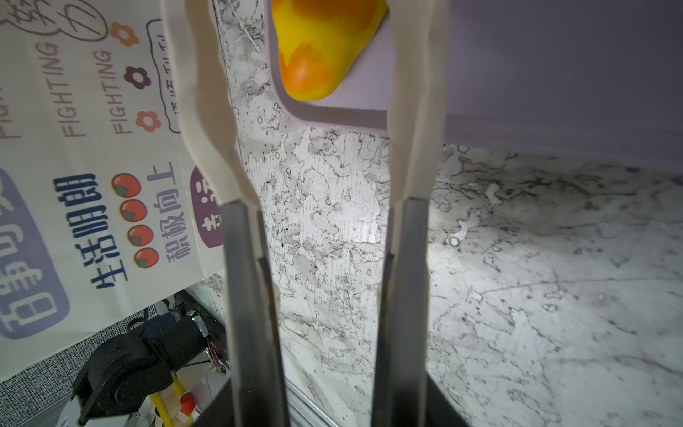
Query: distance from camera to pixel (331,19) in mm? Leave out the unit.
Result: 108
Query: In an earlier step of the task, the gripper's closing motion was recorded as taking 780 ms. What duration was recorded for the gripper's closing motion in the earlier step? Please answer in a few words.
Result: 780 ms
Query: How far from the camera would you say pixel (77,79) is in mm? Leave out the unit.
Result: 129
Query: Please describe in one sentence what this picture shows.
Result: Two gripper fingers extend over a marble-patterned surface, near a pale purple-grey container holding a yellow-orange item, with a light printed sheet bearing Chinese characters and a black device to the left.
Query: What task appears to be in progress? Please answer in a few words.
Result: Possibly picking or placing an item
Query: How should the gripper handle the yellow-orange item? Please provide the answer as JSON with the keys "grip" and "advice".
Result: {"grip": "gentle", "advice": "Close the fingers slowly, as the item may be soft, and avoid striking the container's rim."}
Query: What's the z-distance of the yellow-orange bread at (325,48) from the camera in mm? Leave out the unit.
Result: 114
